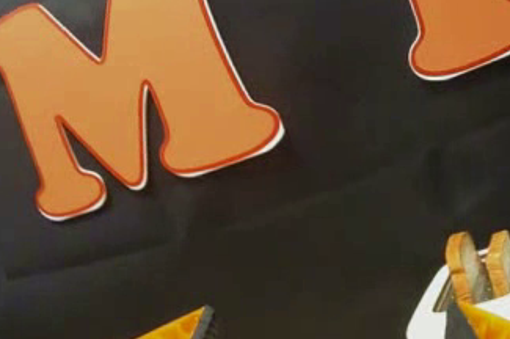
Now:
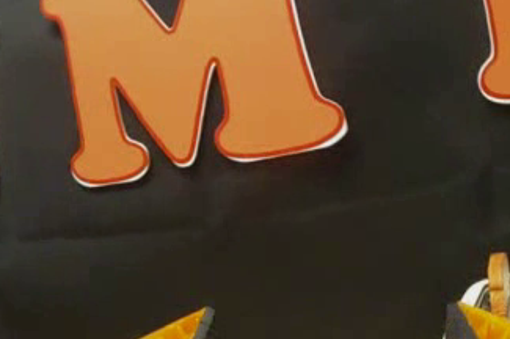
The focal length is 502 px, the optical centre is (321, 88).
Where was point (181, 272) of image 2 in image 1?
[160, 288]
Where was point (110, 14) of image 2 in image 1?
[43, 53]
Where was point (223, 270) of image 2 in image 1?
[198, 282]
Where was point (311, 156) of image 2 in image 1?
[255, 161]
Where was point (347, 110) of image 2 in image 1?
[281, 111]
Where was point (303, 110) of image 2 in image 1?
[239, 118]
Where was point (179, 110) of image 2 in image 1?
[123, 136]
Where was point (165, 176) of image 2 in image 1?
[123, 200]
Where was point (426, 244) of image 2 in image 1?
[388, 231]
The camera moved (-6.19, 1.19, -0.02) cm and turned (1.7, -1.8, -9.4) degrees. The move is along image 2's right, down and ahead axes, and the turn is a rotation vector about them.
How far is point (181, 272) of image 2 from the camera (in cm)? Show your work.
Same point in image 1: (160, 288)
Lens distortion: too large to triangulate
Depth ≈ 60.5 cm
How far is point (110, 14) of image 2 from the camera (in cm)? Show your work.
Same point in image 1: (43, 53)
Lens distortion: too large to triangulate
Depth ≈ 61.8 cm
